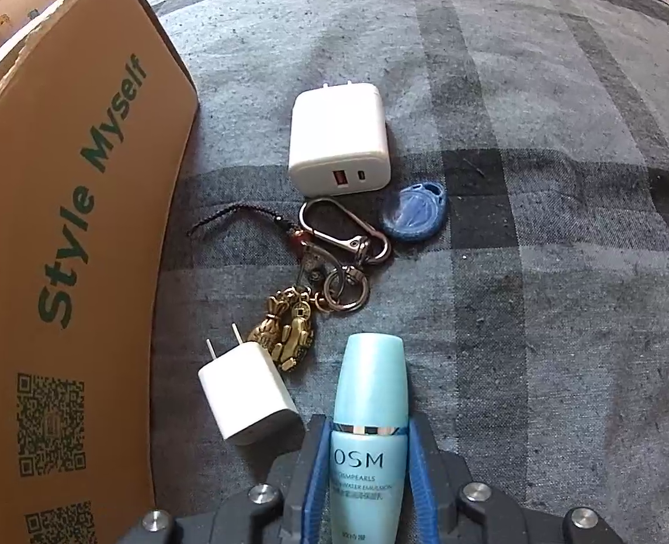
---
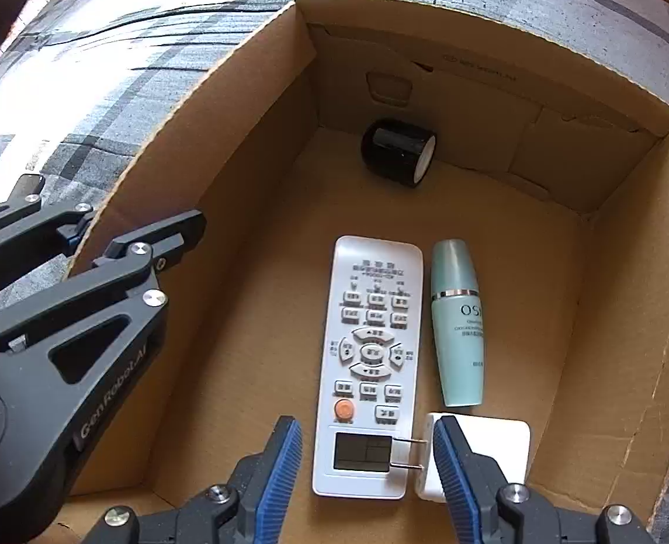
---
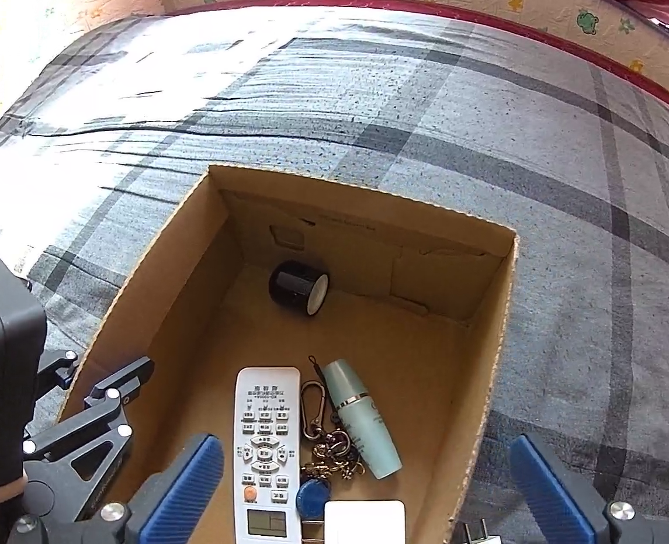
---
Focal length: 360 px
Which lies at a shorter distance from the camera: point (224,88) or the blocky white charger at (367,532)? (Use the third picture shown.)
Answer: The blocky white charger at (367,532)
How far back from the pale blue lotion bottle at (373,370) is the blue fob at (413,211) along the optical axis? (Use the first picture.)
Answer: 3.5 cm
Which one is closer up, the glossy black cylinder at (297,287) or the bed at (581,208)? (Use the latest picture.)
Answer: The glossy black cylinder
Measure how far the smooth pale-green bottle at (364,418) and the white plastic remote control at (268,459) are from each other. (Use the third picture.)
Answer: 7.1 cm
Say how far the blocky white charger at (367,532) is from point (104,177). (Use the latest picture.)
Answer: 54.9 cm
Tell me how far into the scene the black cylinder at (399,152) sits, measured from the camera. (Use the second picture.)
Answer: 20.5 cm
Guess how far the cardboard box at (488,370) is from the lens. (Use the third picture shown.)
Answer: 15.9 cm
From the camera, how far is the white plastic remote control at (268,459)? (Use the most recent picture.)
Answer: 21.1 cm
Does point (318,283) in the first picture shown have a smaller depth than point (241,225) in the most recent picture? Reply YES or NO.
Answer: YES
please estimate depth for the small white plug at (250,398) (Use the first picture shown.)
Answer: 11.7 cm
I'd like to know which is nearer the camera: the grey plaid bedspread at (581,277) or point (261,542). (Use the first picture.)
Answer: Point (261,542)
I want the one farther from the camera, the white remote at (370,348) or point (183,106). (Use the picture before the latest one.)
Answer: The white remote at (370,348)
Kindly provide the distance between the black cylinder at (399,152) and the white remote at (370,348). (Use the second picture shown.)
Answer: 11.6 cm
